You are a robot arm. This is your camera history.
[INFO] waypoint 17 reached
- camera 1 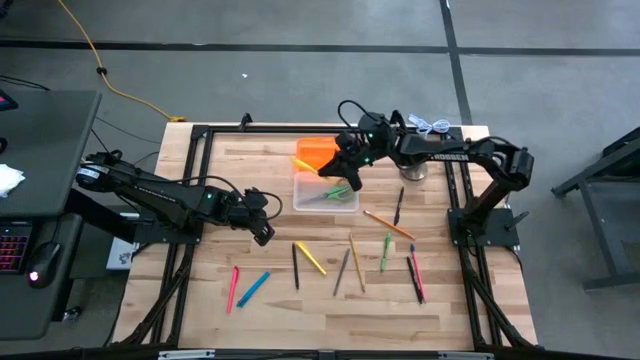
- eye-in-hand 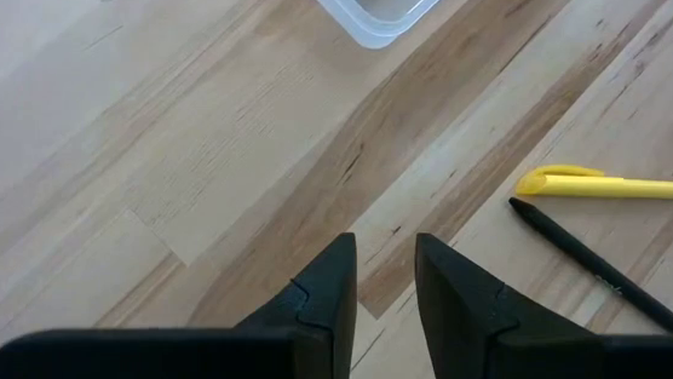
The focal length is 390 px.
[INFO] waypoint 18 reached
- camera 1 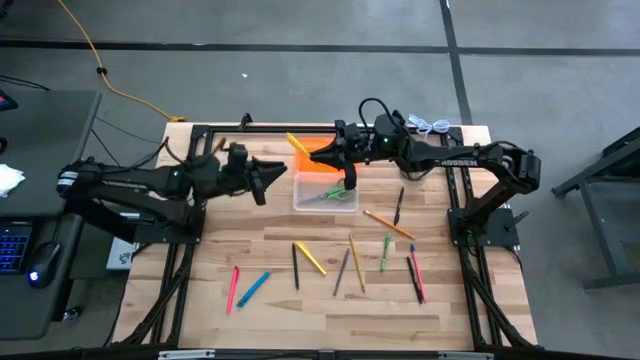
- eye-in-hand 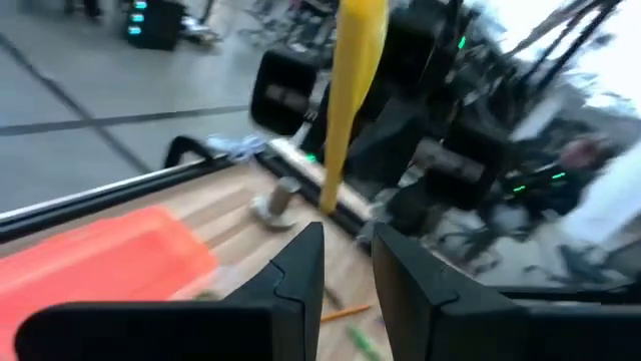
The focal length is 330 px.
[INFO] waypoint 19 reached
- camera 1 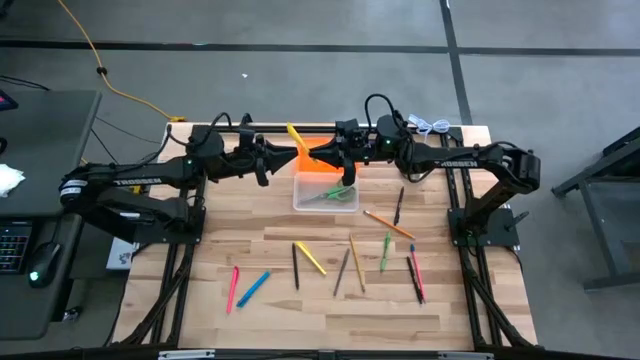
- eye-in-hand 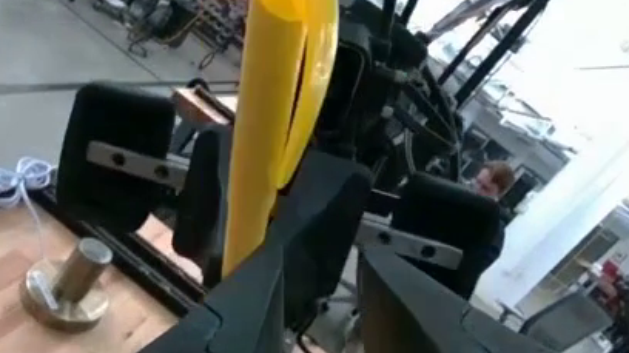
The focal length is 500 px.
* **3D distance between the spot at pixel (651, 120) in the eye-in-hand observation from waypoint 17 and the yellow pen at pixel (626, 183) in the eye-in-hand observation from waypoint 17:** 51 mm
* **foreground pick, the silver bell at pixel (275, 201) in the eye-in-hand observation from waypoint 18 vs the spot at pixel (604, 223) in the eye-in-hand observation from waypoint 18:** the silver bell at pixel (275, 201) in the eye-in-hand observation from waypoint 18
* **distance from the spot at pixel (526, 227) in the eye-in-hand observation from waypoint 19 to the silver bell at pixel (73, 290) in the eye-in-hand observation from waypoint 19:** 4664 mm
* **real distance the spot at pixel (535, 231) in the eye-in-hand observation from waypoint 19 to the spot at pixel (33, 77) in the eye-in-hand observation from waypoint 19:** 4246 mm
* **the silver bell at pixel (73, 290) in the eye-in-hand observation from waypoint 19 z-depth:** 529 mm
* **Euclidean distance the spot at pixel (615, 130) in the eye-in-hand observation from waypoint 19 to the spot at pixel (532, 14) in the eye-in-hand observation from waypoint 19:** 3584 mm
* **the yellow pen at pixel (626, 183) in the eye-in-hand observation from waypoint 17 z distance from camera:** 213 mm
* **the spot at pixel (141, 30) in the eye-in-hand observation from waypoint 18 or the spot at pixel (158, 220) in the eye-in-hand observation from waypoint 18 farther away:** the spot at pixel (141, 30) in the eye-in-hand observation from waypoint 18
